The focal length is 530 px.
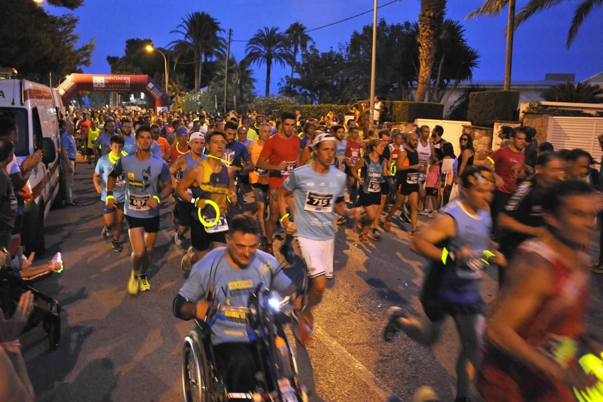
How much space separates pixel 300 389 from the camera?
2.96m

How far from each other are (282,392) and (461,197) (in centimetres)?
203

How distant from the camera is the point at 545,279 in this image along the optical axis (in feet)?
7.59

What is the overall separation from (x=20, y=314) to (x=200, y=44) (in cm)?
6256

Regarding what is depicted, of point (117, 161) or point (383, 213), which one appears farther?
point (383, 213)

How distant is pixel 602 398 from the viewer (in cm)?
209

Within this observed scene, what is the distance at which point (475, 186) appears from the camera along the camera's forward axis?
391 cm

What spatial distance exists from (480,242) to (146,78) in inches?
1353

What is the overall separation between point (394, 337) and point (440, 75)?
31301mm

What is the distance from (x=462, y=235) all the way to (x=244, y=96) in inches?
1736

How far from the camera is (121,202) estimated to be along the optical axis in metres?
8.20

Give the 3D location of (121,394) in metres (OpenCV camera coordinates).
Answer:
(-1.42, 1.52, 4.16)

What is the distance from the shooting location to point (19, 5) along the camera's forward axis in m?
26.7

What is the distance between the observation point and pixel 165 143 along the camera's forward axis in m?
12.3

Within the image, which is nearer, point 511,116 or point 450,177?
point 450,177

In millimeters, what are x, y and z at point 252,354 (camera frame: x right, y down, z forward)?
(-297, 923, 3172)

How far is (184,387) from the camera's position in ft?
11.6

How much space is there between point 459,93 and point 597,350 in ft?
121

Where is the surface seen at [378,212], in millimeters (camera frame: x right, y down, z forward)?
(1417, 203, 9703)

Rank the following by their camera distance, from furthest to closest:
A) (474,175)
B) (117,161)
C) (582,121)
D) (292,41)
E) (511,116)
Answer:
(292,41)
(511,116)
(582,121)
(117,161)
(474,175)

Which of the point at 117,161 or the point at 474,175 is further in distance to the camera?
the point at 117,161

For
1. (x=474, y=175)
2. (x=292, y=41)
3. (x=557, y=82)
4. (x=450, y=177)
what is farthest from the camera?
(x=292, y=41)

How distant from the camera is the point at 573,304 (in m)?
2.36
